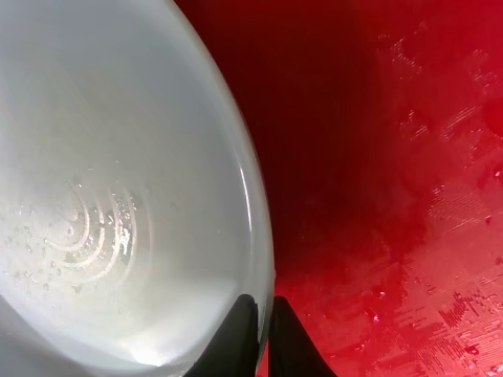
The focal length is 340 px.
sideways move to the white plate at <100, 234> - 5.9 cm to the left
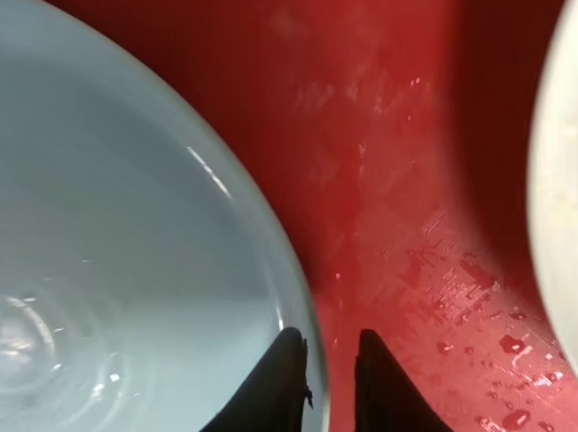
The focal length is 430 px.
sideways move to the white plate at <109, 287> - 5.9 cm to the left
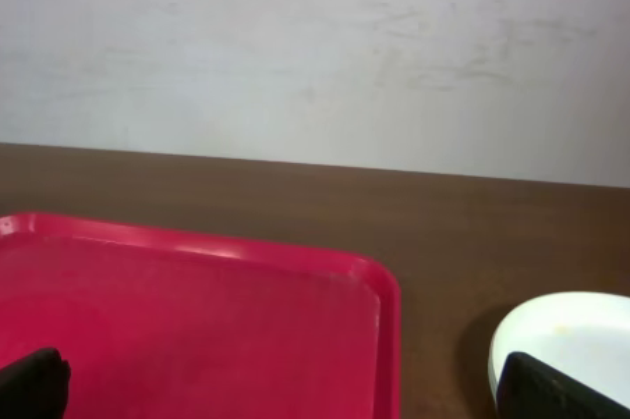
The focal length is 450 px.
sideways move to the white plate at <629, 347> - 24.9 cm to the right
